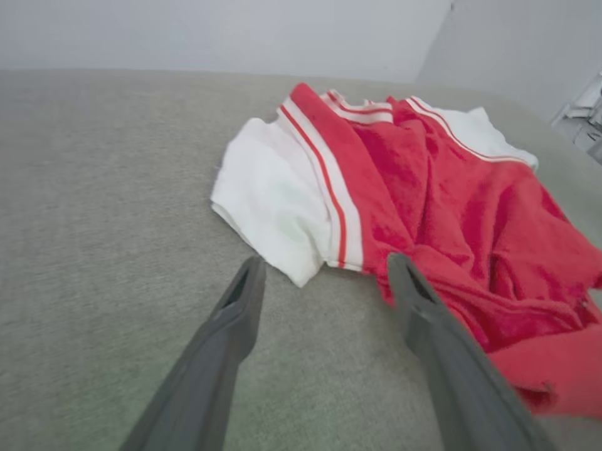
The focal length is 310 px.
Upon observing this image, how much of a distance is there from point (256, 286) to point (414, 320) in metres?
0.05

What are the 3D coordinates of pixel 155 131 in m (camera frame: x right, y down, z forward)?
(-0.111, -0.072, 0.243)

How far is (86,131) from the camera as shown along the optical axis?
0.750 feet

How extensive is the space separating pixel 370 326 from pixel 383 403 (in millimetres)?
40

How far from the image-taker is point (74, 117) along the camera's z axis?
0.24 metres

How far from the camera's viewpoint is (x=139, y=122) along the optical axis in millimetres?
247

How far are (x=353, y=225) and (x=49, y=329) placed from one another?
16.1 cm

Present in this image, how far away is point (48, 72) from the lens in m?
0.27

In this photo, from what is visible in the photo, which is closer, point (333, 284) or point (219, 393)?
point (219, 393)

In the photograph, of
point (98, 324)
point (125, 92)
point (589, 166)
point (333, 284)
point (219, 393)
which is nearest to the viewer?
point (219, 393)

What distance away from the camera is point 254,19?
0.47 metres

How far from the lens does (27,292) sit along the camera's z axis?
153 millimetres

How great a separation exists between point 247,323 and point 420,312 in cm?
4.6

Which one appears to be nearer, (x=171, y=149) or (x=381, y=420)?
(x=381, y=420)

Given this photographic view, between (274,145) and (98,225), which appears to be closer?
(98,225)

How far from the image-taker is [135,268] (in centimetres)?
17.0

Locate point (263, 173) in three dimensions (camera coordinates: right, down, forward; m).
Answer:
(-0.025, -0.035, 0.211)

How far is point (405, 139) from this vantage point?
0.24 metres

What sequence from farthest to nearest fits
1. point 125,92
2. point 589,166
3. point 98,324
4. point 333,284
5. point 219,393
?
point 589,166
point 125,92
point 333,284
point 98,324
point 219,393

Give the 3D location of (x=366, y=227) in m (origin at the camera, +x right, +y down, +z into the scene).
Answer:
(0.042, 0.002, 0.194)

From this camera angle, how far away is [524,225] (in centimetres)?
21.4

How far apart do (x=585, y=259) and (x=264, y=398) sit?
0.751ft
